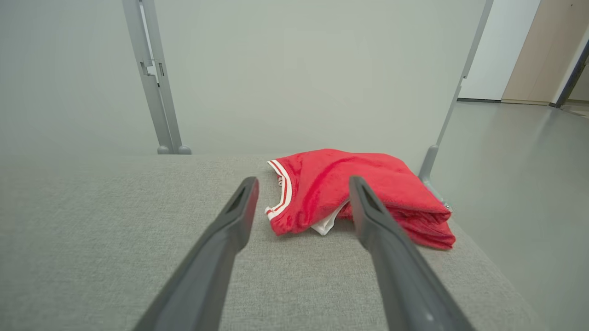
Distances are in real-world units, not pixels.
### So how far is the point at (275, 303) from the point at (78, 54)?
0.838 m

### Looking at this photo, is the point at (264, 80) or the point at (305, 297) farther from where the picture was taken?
The point at (264, 80)

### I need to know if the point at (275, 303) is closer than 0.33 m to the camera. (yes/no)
Yes

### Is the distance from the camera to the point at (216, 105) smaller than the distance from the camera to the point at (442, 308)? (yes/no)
No

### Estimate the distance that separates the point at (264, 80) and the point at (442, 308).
0.728 m

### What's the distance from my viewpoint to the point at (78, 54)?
0.612 m

